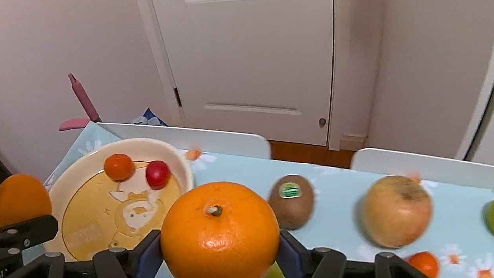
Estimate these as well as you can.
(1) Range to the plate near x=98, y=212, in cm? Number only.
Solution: 35.1
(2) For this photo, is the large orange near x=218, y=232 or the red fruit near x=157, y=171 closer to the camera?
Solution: large orange
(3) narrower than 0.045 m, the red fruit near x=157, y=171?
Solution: yes
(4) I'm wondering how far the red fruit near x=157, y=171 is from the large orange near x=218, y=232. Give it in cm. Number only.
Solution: 25.2
